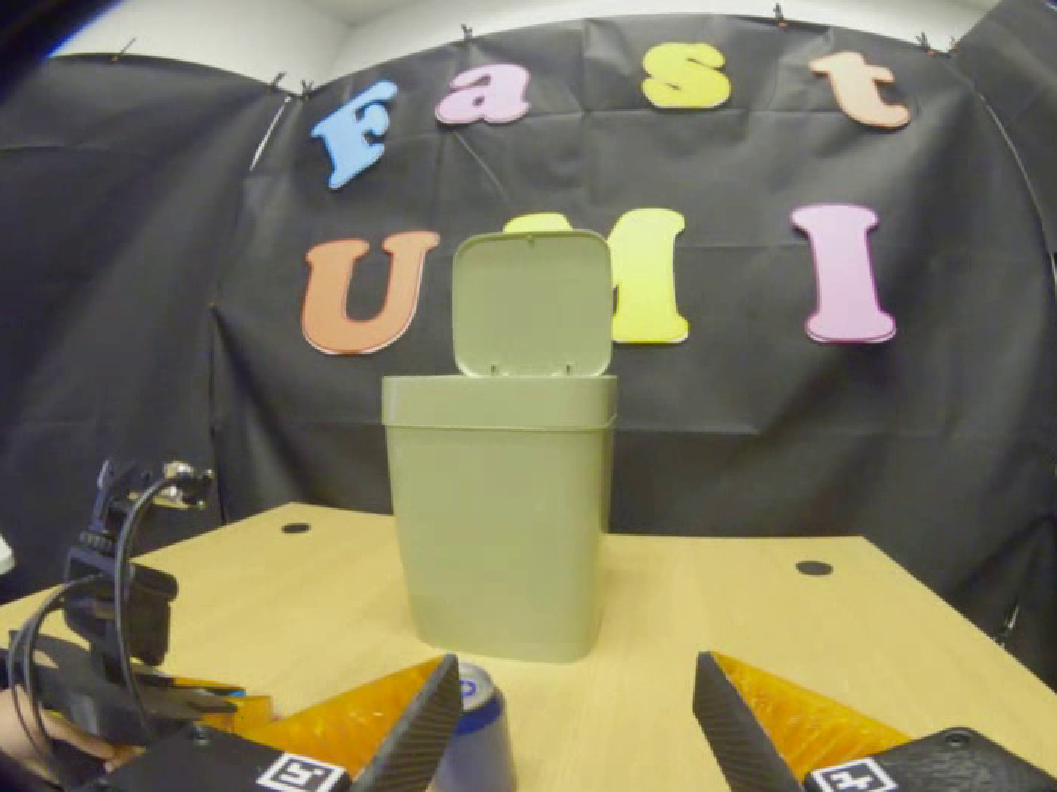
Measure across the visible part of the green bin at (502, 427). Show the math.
Actual size ~ 19.4 cm
Edges: (388, 446), (610, 446)
Size in pixels = 610 - 388 = 222 px
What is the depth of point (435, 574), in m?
0.429
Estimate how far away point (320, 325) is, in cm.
89.7
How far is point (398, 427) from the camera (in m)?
0.396
